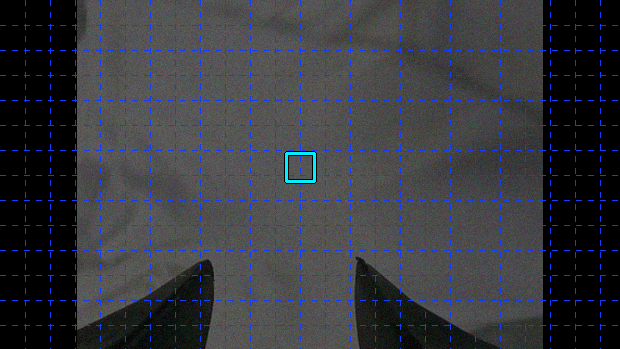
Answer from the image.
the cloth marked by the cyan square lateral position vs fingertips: Right 0.006 m
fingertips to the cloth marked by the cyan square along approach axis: 0.086 m
